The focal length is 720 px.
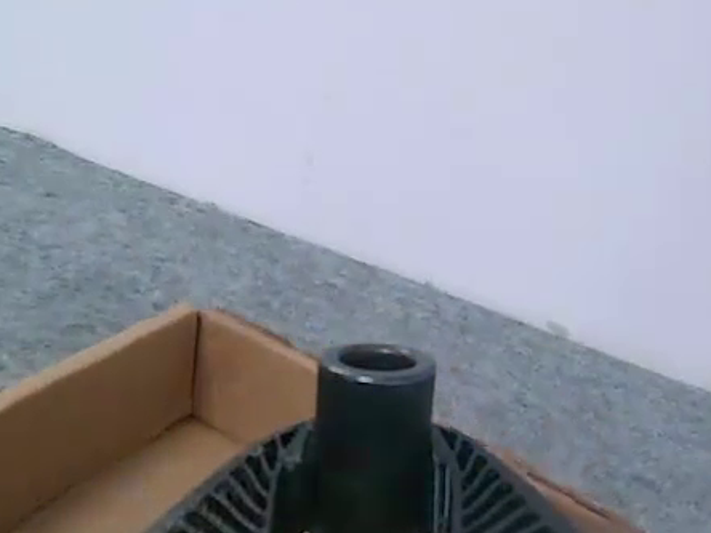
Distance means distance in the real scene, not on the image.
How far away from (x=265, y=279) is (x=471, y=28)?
150mm

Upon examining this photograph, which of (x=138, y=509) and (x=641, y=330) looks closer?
(x=138, y=509)

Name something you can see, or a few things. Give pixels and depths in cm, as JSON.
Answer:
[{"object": "upright black sleeve", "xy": [373, 455], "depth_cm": 11.0}, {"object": "box", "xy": [61, 445], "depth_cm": 19.1}]

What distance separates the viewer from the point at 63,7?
38.8cm

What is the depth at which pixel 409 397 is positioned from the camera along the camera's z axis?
0.110m

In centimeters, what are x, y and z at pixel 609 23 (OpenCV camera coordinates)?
(11.1, -10.6, 31.2)

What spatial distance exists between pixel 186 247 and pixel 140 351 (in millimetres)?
152

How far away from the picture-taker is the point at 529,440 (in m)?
0.281

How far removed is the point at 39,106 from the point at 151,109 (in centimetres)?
6.8

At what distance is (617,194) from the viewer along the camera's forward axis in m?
0.339

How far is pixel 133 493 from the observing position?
8.22 inches

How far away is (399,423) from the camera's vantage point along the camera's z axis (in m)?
0.110

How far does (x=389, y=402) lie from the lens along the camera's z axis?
0.356 ft

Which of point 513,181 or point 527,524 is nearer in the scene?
point 527,524

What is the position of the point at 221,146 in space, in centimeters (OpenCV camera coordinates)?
(-7.0, -6.3, 39.2)

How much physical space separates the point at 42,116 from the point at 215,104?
10.5cm

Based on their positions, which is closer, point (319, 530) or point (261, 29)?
point (319, 530)

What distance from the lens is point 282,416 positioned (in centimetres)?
22.7
